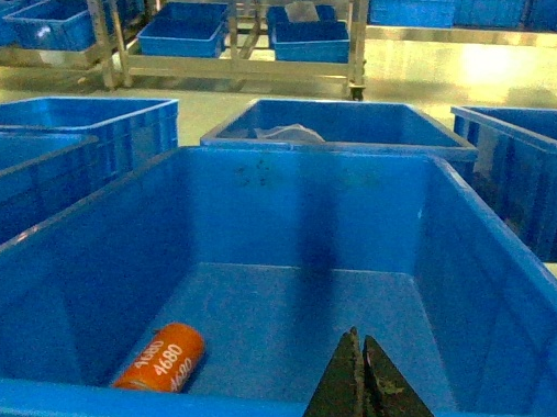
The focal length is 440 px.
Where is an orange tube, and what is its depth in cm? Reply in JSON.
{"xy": [160, 358], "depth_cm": 35.1}
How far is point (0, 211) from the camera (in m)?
0.397
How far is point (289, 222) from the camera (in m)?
0.558
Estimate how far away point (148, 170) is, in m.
0.439
